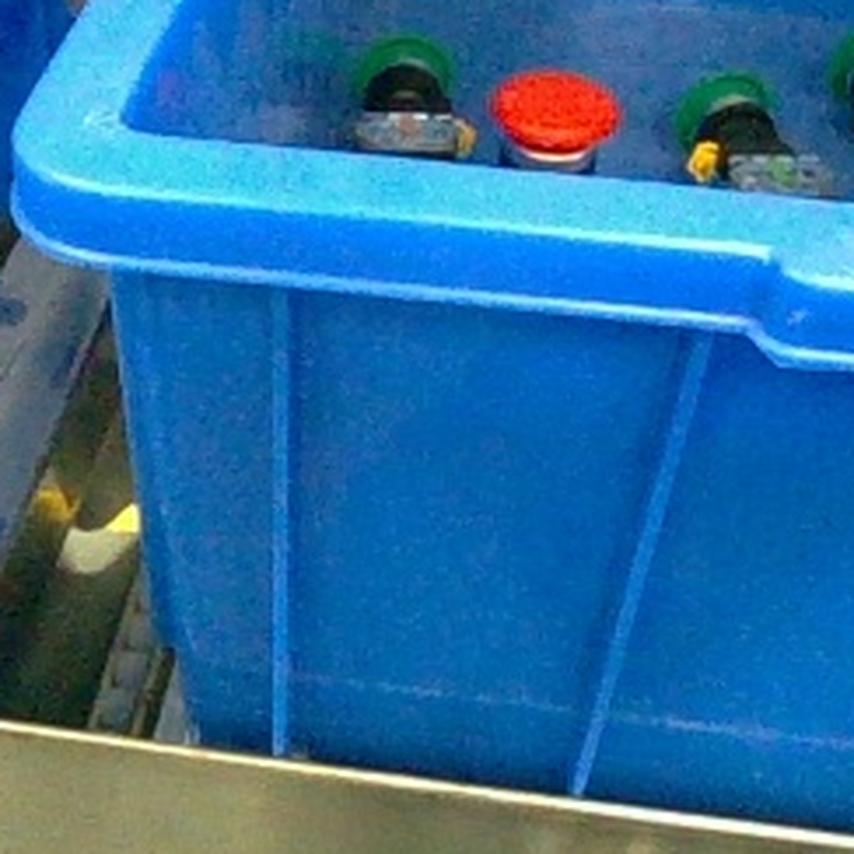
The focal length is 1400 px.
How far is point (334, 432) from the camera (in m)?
0.240
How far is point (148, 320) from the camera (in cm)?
22.8
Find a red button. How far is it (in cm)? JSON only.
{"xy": [547, 110], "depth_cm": 45.3}
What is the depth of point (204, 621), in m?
0.288
